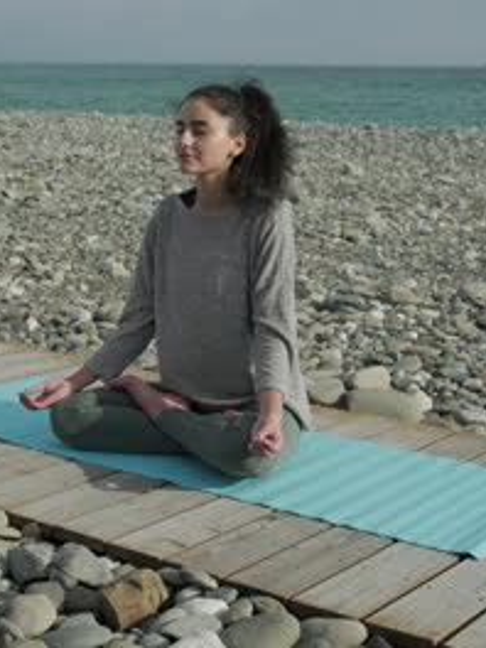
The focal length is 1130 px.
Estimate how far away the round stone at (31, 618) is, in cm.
300.7
